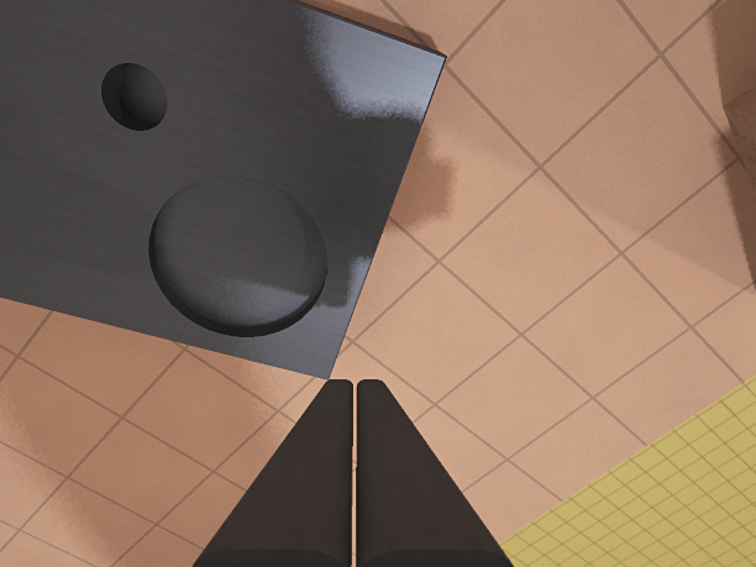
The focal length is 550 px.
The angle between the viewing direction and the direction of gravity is 27 deg.
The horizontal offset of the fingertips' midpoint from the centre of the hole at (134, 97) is 7.4 centimeters.
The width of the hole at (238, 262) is 4.6 centimeters.
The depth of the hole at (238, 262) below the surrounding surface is 0.5 centimeters.
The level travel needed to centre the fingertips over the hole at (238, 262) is 3.3 centimeters.
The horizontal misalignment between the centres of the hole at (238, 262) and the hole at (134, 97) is 4.5 centimeters.
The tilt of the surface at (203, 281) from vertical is 90 deg.
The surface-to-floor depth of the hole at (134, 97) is 1.0 centimeters.
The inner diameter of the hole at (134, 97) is 1.4 centimeters.
